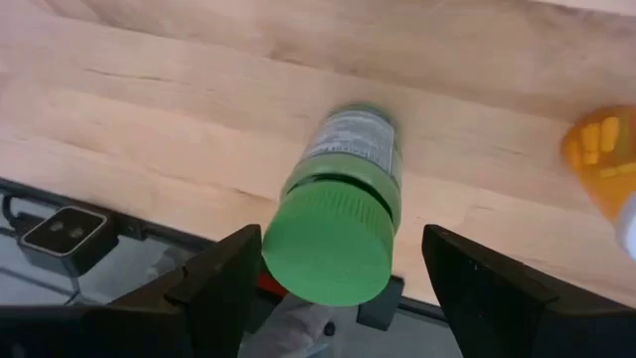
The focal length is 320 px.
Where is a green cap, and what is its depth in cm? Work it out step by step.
Pixel: (328, 245)
Edges: (324, 304), (332, 181)
Size in pixels = sqrt((332 - 324)^2 + (304 - 181)^2) = 123 px
Physical size: about 4.4 cm
Distance from the camera = focal length * physical size / size in pixels = 320 * 4.4 / 123 = 11.4 cm
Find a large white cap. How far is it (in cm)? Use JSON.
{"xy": [626, 223], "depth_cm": 10.8}
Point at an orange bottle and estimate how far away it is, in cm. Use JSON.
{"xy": [599, 142], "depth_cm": 14.3}
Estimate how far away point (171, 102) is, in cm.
20.6
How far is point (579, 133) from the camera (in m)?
0.153
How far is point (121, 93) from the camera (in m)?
0.212
